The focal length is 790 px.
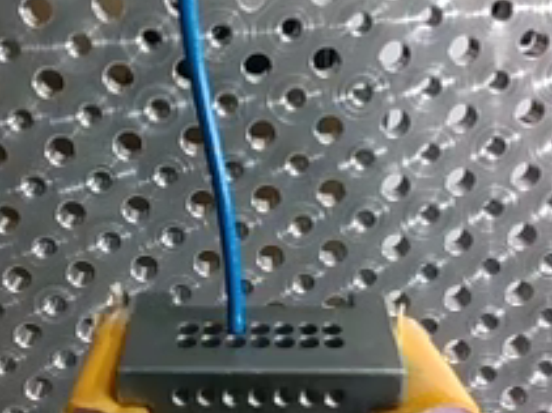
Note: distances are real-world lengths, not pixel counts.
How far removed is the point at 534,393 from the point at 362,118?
0.382 feet

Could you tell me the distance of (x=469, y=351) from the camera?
26.7 cm

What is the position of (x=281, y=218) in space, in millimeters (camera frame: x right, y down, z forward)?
(2, 4, 244)

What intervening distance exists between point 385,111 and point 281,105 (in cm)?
3.1

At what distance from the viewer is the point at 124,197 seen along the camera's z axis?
0.781 ft

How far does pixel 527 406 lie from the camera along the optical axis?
0.275 meters

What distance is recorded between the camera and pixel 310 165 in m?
0.240

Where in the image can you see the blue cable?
(213, 142)

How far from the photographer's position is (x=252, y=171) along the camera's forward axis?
23.9 centimetres

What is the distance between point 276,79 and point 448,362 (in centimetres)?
11.3

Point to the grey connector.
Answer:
(262, 348)

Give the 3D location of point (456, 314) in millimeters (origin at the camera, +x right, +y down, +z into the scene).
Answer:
(59, 36, 260)

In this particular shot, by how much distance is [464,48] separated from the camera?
0.237 metres

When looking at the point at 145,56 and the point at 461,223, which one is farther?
the point at 461,223

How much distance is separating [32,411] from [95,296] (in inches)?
1.90

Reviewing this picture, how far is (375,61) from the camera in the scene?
23.1 cm

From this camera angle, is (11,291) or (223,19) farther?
(11,291)

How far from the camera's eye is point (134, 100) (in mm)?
229
